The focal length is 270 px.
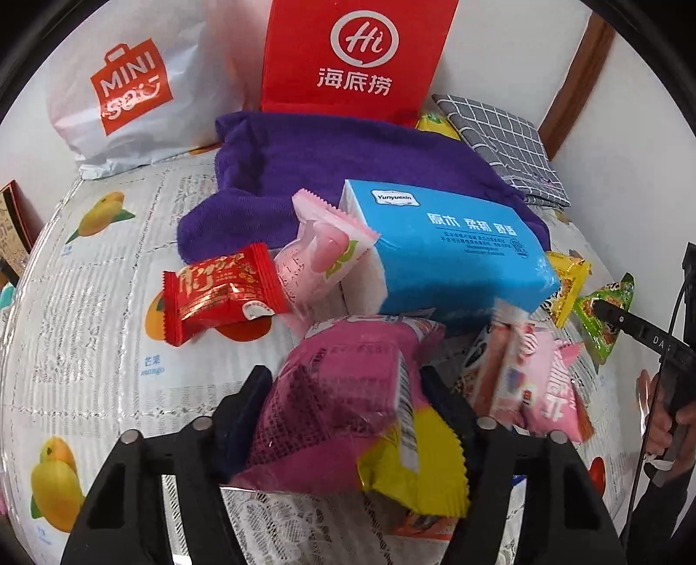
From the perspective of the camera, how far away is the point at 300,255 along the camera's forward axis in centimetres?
14.0

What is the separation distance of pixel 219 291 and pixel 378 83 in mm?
327

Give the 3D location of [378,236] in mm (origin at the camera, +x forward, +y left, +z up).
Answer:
(125, -17, 31)

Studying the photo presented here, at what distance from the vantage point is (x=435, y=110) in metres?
0.367

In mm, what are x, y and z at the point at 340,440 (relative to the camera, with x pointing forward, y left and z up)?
(71, 0, -41)

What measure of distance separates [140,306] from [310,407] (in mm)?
139

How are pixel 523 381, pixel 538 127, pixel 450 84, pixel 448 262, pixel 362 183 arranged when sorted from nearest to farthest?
1. pixel 523 381
2. pixel 448 262
3. pixel 362 183
4. pixel 450 84
5. pixel 538 127

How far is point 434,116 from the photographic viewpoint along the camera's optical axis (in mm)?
350

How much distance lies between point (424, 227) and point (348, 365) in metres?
0.089

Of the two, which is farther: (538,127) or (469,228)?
(538,127)

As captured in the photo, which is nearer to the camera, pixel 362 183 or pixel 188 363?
pixel 188 363

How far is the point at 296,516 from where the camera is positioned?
95mm

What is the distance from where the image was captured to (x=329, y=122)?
11.46 inches

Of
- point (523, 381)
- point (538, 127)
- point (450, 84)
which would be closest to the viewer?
point (523, 381)

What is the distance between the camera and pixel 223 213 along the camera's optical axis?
152 mm

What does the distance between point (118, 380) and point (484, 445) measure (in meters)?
0.178

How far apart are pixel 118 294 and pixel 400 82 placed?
0.390 meters

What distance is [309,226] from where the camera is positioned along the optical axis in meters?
0.139

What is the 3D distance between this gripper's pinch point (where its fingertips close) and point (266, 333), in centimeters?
5.0

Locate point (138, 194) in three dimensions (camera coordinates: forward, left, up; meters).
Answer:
(0.195, 0.205, 0.108)

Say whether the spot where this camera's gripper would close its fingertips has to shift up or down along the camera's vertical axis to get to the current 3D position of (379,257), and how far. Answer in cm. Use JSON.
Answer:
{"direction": "up", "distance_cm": 5.5}

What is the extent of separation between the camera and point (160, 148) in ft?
0.743

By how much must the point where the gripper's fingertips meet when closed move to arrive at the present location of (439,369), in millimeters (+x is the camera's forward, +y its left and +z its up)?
(26, -61, -8)

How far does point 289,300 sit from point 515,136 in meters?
0.600

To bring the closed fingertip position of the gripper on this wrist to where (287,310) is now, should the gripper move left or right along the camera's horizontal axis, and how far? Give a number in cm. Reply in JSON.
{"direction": "left", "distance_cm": 2.8}

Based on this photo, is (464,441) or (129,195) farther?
(129,195)

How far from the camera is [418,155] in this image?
331 mm
